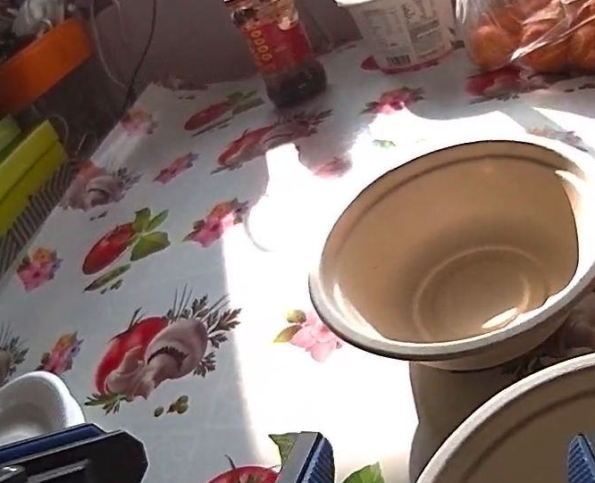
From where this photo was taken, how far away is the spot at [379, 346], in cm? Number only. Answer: 18.6
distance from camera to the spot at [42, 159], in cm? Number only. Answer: 73.7
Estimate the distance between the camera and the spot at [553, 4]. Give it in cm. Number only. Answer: 37.5
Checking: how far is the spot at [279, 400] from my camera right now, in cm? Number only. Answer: 25.8
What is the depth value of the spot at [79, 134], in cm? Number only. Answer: 84.0
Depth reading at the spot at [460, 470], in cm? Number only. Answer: 14.5
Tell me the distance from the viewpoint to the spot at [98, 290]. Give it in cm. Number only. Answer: 45.0
